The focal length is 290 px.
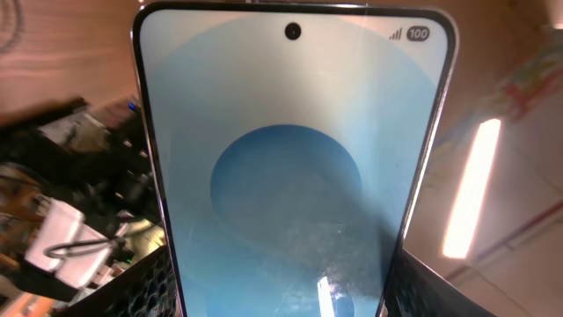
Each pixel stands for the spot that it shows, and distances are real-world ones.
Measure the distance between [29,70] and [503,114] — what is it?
253.1 centimetres

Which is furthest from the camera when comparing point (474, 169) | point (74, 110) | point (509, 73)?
point (474, 169)

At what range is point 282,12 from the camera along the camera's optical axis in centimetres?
6.1

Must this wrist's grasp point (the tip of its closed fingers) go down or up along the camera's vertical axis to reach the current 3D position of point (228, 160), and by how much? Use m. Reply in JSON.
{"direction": "up", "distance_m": 0.033}

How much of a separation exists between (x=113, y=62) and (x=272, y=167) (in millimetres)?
616

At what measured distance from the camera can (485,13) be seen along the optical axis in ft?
2.350

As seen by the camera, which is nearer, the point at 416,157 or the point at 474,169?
the point at 416,157

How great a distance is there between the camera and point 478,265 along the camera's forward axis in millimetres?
1891

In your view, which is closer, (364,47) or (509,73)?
(364,47)

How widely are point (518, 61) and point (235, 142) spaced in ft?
3.128

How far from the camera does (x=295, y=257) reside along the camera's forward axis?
0.283ft

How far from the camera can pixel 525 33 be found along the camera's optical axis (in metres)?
0.719

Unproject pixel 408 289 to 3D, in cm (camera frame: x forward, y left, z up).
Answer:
(7.3, -3.3, -3.4)

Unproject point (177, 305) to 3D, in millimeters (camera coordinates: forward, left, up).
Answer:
(95, 35, -49)

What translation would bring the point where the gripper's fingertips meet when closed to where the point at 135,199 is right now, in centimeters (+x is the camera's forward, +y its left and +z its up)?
(33.7, 22.2, -2.7)

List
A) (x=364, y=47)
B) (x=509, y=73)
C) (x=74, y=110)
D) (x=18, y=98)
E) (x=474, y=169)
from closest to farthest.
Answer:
(x=364, y=47), (x=18, y=98), (x=74, y=110), (x=509, y=73), (x=474, y=169)

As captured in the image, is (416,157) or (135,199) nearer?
(416,157)

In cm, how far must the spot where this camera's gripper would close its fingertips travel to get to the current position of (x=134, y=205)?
41.2

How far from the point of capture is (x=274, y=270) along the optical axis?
0.089 m

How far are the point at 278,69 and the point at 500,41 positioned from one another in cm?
92.1

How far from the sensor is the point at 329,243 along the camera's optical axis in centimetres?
8.3

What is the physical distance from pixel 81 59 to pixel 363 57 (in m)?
0.546

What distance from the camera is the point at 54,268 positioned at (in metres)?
0.510

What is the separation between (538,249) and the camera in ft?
5.864

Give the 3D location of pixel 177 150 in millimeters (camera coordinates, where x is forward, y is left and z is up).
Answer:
(73, 27, 2)

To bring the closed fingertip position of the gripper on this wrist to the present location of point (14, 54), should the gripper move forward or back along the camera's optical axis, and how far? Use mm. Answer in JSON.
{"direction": "forward", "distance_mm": 248}

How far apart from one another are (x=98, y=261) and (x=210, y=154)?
55.4 centimetres
